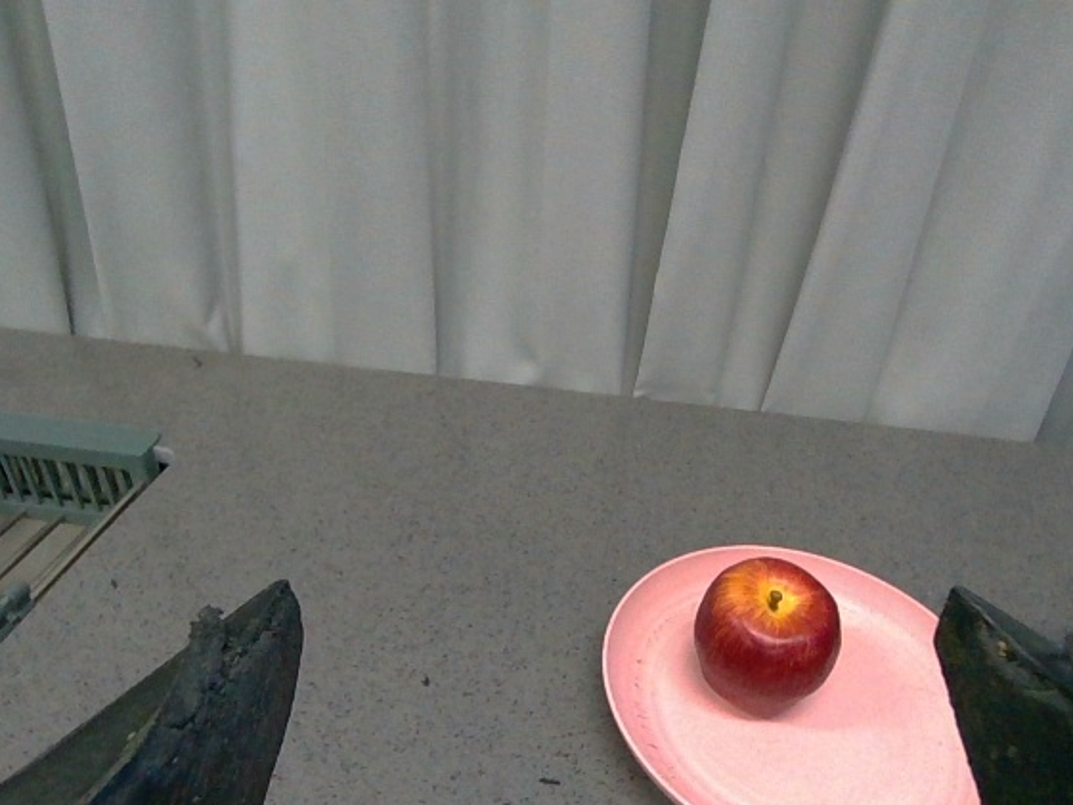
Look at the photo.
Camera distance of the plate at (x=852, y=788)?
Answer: ~15.7 in.
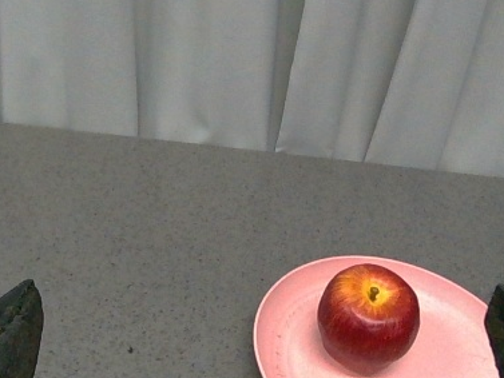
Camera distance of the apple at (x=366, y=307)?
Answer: ~16.0 in.
